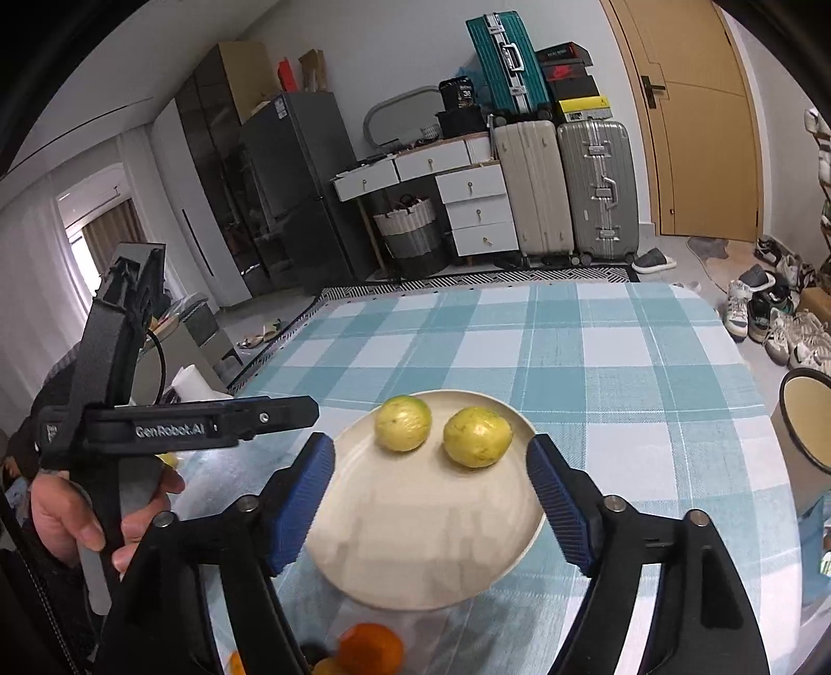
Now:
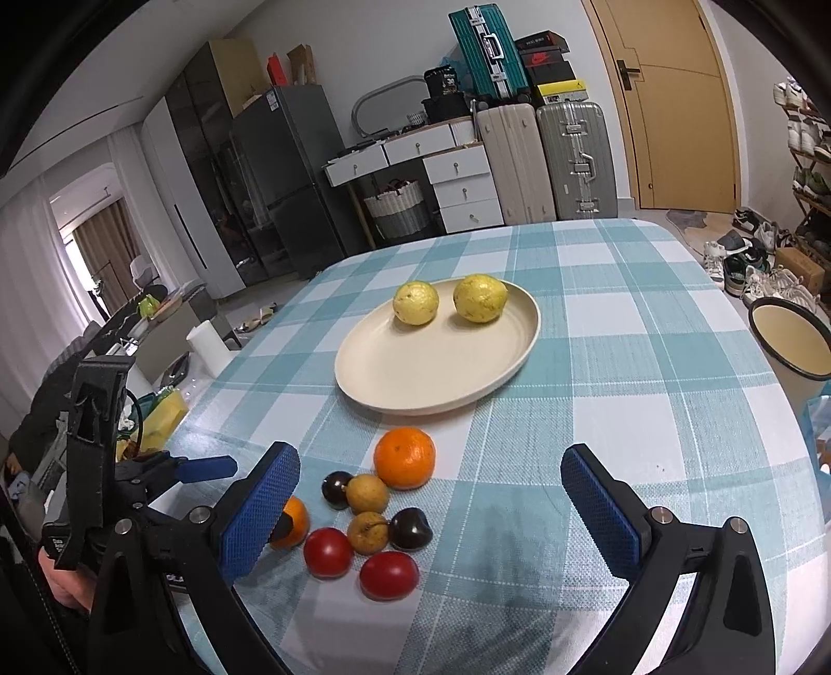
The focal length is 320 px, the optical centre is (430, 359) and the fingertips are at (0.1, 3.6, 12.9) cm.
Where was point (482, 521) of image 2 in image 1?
out of view
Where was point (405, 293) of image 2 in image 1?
[390, 417]
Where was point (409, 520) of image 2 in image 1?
out of view
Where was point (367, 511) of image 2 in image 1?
out of view
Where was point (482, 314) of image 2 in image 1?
[476, 463]
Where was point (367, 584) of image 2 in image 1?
out of view
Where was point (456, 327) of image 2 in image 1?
[447, 465]
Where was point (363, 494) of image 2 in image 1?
out of view
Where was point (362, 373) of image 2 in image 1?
[331, 517]
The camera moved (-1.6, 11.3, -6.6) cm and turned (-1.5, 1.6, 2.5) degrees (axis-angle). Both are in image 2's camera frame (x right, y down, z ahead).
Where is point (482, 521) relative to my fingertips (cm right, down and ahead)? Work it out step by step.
Same point in image 1: out of view, so can't triangulate
Estimated depth ≈ 16.8 cm
Right of the camera ≈ 3.0 cm
Down from the camera ≈ 9.5 cm
From the fingertips = (right, down, depth) − fingertips = (3.0, 9.5, 16.8) − (0.1, 3.6, 12.9) = (2.9, 5.9, 3.9) cm
Would closing now pinch that exact spot? no
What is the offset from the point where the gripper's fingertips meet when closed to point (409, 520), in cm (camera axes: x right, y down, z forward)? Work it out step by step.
Same point in image 1: out of view, so can't triangulate
Estimated depth ≈ 16.1 cm
Right of the camera ≈ -1.2 cm
Down from the camera ≈ 8.9 cm
From the fingertips = (right, down, depth) − fingertips = (-1.2, 8.9, 16.1) − (0.1, 3.6, 12.9) = (-1.3, 5.3, 3.2) cm
Would closing now pinch that exact spot? no
